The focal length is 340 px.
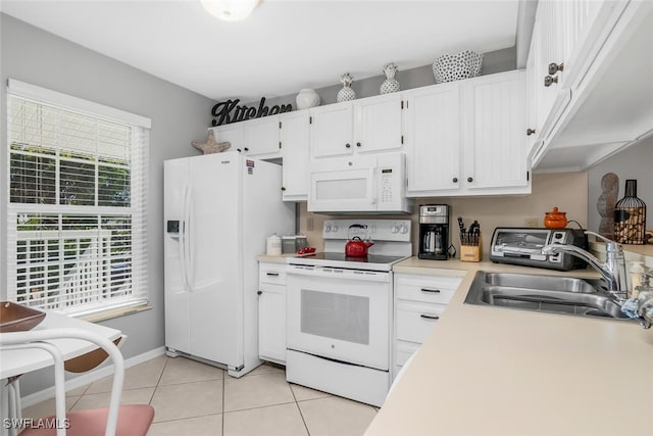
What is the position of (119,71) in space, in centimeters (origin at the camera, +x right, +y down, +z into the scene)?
(-164, -116, 269)

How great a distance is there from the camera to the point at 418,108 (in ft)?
8.21

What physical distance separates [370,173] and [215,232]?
129 cm

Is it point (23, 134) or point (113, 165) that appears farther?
point (113, 165)

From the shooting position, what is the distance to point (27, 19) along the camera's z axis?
7.04ft

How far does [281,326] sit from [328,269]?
67 cm

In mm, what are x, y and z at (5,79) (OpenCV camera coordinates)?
(-1985, -858, 2098)

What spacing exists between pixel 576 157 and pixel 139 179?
10.4ft

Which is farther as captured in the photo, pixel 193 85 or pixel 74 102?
pixel 193 85

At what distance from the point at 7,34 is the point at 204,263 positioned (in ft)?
6.27

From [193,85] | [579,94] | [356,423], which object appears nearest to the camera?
[579,94]

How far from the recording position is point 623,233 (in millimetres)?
1787

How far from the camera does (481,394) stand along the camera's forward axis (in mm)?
588

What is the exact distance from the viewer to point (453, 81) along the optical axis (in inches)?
95.2

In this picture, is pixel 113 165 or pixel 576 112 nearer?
pixel 576 112

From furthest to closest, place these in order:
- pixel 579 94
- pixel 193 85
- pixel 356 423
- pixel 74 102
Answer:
pixel 193 85 → pixel 74 102 → pixel 356 423 → pixel 579 94

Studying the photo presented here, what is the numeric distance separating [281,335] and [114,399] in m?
1.79

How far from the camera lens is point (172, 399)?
89.1 inches

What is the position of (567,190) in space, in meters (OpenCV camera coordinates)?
(1.66, -0.19, 2.33)

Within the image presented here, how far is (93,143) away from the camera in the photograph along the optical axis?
257 cm

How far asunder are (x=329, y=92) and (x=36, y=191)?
7.72 ft

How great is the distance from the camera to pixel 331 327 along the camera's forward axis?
7.74 feet

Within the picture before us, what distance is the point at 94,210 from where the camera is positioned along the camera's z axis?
2.57m
